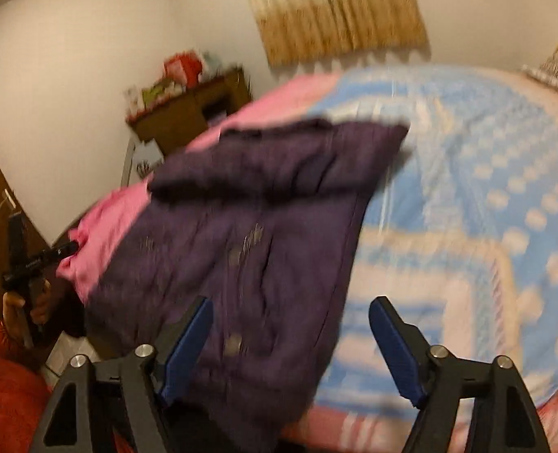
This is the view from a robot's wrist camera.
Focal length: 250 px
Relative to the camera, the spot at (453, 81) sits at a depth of 0.638 meters.
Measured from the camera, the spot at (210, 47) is 2.016 meters away.
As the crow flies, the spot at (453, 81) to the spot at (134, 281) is 1.102 meters.
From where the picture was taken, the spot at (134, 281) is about 0.336 meters away.
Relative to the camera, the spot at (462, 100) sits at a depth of 0.473 meters.
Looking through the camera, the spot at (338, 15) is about 1.409 meters away.
